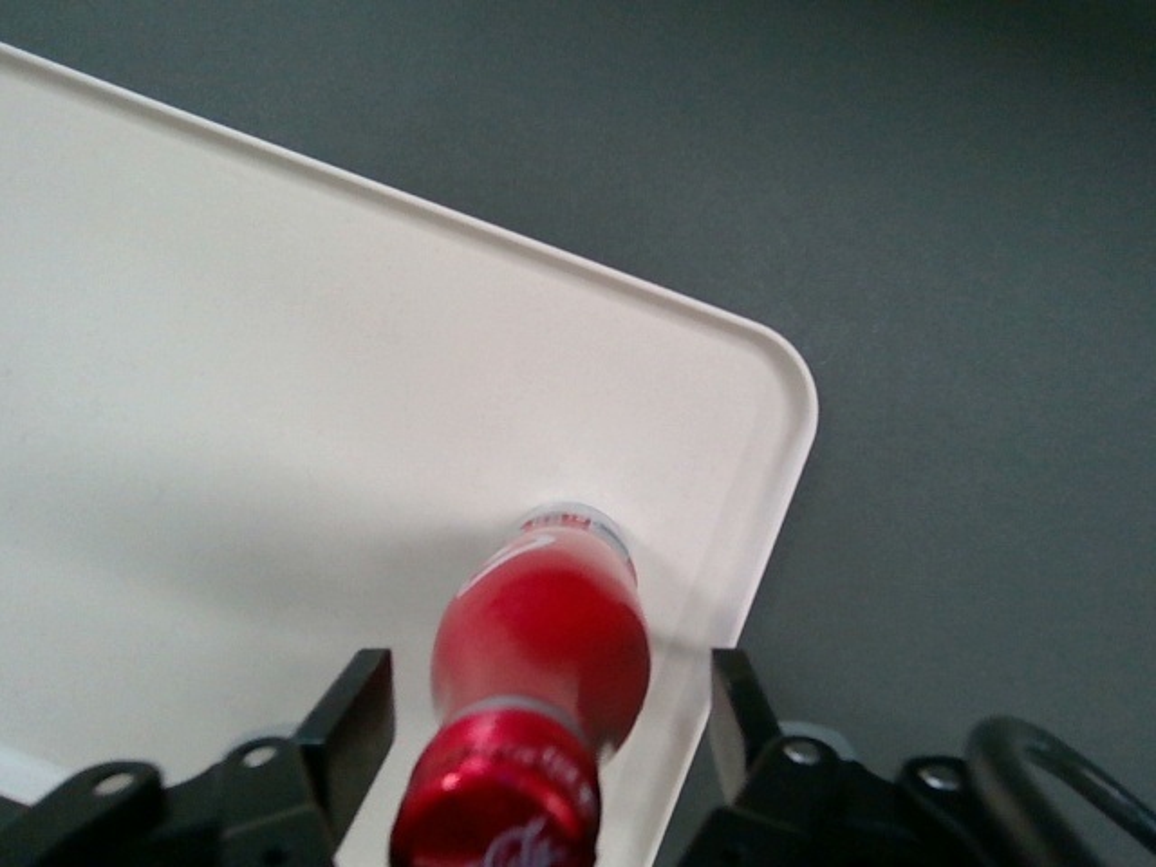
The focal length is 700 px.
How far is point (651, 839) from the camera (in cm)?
27.7
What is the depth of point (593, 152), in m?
0.27
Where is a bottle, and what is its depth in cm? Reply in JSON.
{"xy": [542, 660], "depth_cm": 14.1}
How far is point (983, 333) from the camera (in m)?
0.28
